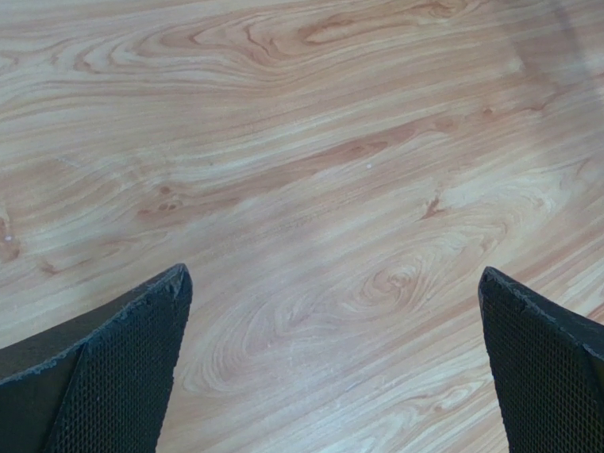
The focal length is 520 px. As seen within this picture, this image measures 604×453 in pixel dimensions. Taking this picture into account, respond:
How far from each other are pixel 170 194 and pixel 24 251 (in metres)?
0.09

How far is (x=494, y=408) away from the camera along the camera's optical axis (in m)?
0.37

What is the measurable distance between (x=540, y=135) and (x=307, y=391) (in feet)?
1.00

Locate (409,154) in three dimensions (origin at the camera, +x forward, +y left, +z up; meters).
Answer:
(0.393, -0.083, 0.056)

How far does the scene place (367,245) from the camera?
0.36 meters

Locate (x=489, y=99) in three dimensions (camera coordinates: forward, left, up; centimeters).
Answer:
(43.4, -16.3, 11.0)

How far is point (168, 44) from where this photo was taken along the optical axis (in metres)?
0.35

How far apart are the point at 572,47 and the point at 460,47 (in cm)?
14.2

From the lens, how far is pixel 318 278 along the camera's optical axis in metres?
0.35

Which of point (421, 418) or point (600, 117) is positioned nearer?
point (421, 418)

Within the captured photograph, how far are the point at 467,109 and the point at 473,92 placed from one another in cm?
1.8

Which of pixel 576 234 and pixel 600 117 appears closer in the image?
pixel 576 234

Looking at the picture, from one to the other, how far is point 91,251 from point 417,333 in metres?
0.22

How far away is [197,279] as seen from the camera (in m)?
0.32

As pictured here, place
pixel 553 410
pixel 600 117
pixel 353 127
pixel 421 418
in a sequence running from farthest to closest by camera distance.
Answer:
pixel 600 117 > pixel 353 127 > pixel 421 418 > pixel 553 410

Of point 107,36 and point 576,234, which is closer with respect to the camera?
point 107,36

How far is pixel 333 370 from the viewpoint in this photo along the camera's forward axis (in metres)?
0.34

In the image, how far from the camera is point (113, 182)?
316 mm

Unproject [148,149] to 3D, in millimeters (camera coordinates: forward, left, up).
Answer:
(327, 96, 48)

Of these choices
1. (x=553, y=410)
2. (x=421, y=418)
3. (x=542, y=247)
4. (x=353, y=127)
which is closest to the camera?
(x=553, y=410)

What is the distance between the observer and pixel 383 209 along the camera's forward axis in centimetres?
37.4

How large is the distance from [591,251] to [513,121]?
0.13 meters

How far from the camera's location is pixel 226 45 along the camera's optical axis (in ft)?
1.18
